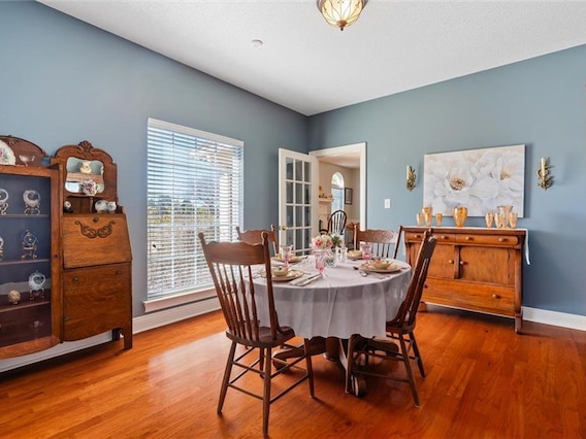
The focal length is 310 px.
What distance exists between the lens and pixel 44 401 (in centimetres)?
191

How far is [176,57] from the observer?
127 inches

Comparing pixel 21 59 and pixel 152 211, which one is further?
pixel 152 211

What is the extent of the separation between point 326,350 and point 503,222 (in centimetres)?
225

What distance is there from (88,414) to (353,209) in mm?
7920

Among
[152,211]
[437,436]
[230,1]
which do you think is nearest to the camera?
[437,436]

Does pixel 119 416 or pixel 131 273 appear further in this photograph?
pixel 131 273

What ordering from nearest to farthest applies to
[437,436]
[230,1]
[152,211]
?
[437,436]
[230,1]
[152,211]

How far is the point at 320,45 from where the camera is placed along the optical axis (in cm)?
293

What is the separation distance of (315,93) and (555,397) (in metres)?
3.77

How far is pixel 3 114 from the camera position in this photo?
2.30 meters

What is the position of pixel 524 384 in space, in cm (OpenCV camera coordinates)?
(147, 105, 195)

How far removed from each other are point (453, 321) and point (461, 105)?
95.1 inches

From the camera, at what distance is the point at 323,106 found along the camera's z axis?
182 inches

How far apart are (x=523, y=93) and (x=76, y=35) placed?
13.8 ft

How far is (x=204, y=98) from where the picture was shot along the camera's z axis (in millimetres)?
3586

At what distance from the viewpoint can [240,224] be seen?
3993 mm

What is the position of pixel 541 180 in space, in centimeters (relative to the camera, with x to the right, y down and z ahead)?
(249, -39, 306)

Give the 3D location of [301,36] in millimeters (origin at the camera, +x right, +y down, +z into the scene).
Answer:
(81, -1624, 2786)

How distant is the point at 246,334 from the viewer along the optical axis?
1678 mm

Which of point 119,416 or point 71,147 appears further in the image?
point 71,147

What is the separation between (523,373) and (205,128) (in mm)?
3625

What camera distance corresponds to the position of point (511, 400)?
1.79 metres
